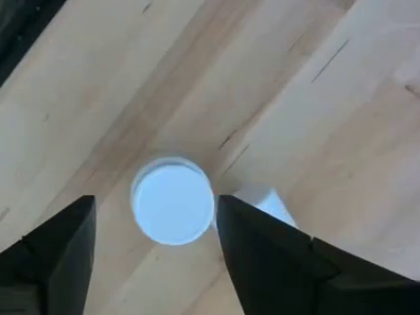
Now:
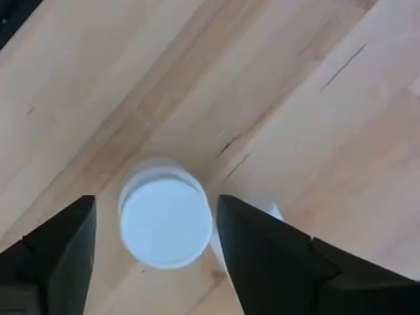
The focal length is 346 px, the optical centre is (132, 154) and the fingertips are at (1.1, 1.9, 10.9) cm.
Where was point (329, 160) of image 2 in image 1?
[323, 147]
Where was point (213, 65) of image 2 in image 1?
[209, 66]
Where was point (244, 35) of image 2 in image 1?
[236, 38]
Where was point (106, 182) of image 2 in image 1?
[117, 180]
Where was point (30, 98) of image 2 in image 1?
[44, 106]
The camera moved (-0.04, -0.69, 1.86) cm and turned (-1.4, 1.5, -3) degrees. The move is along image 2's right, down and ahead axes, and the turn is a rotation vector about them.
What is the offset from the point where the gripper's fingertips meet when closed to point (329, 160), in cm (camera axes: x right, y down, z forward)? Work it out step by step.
Match in image 1: (323, 147)
Lens distortion: small
With the camera's turn undone = (323, 147) rotated by (1.4, -1.5, 3) degrees = (312, 148)
Shift in x = 312 - 329 = -17 px
Pixels from centre = 312 - 132 = 180 px
Depth = (focal length * move right - pixels from centre * move ahead) / shift = (346 * (-0.04) - 180 * 1.86) / (-17) = (-13.84 - 334.8) / (-17) = -348.64 / (-17) = 20.5 cm
Right of the camera = (x - centre x) * depth / focal length = (329 - 132) * 20.5 / 346 = 11.7 cm
Down from the camera = (y - centre y) * depth / focal length = (160 - 154) * 20.5 / 346 = 0.4 cm
From the fingertips = (right, down, depth) - fingertips = (11.7, 0.4, 20.5) - (1.1, 1.9, 10.9) = (10.6, -1.5, 9.6) cm
Between the fingers? no
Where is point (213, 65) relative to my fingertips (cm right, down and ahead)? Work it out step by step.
Match in image 1: (209, 66)
Lens distortion: small
With the camera's turn undone = (209, 66) rotated by (1.4, -1.5, 3) degrees = (205, 61)
Shift in x = 205 - 213 = -8 px, too small to triangulate
Depth: about 19.2 cm
Right of the camera = (x - centre x) * depth / focal length = (213 - 132) * 19.2 / 346 = 4.5 cm
Down from the camera = (y - centre y) * depth / focal length = (65 - 154) * 19.2 / 346 = -4.9 cm
From the fingertips = (right, down, depth) - fingertips = (4.5, -4.9, 19.2) - (1.1, 1.9, 10.9) = (3.4, -6.8, 8.3) cm
Between the fingers? no
